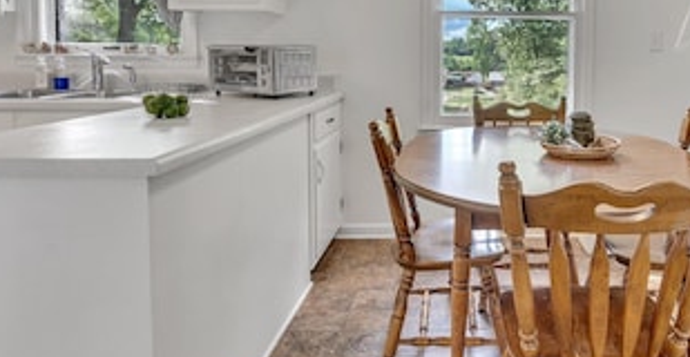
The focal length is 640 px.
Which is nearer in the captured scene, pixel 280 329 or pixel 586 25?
pixel 280 329

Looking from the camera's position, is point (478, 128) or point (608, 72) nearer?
point (478, 128)

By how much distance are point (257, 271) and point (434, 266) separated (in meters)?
0.61

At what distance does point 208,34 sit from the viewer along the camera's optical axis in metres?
3.78

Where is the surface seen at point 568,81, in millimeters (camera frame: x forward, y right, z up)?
(3615, 1331, 573)

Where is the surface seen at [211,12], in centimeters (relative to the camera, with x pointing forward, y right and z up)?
(373, -72, 94)

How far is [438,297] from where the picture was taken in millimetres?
2962

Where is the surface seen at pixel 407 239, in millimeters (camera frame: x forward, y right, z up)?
(2093, 212, -195)

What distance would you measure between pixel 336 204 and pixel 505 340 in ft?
7.35

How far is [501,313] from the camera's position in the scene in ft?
5.10

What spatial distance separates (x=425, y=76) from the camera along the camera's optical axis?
3689mm

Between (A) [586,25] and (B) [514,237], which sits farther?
(A) [586,25]

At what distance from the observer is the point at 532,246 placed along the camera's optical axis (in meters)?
3.00

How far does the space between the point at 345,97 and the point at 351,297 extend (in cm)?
130

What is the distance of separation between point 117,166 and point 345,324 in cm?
145

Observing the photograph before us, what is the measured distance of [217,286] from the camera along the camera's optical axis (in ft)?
6.29

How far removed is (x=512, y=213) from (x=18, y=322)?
109 cm

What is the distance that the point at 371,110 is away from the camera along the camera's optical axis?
12.4 feet

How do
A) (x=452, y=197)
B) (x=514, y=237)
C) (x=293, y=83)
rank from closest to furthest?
(x=514, y=237) < (x=452, y=197) < (x=293, y=83)

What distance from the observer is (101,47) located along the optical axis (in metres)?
3.88

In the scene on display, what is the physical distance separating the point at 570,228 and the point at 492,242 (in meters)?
0.91

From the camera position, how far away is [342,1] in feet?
12.1

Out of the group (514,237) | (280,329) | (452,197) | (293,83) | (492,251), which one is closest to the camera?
(514,237)
